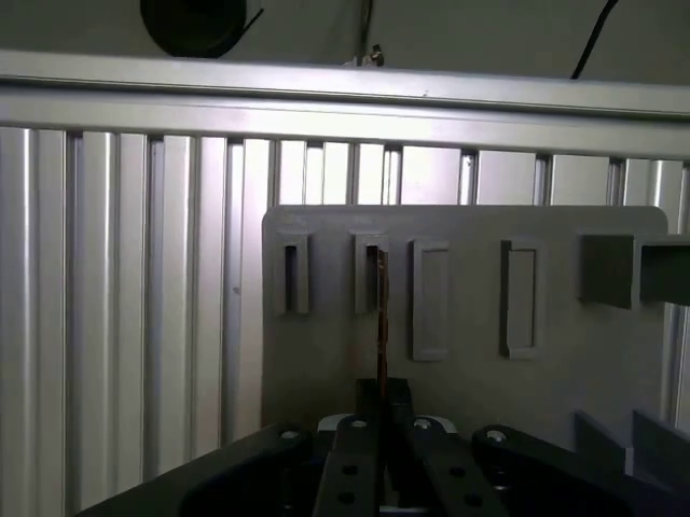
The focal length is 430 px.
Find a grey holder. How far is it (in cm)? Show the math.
Position in the image: (626, 269)
Endpoints: (635, 236), (635, 308)
Size in the image = 308 − 236 = 72 px
Actual size ≈ 3.0 cm
Distance from the camera = focal length × actual size / size in the image = 430 × 3.0 / 72 = 17.9 cm
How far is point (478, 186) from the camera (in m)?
0.217
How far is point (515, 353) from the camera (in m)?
0.207
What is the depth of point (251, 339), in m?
0.217
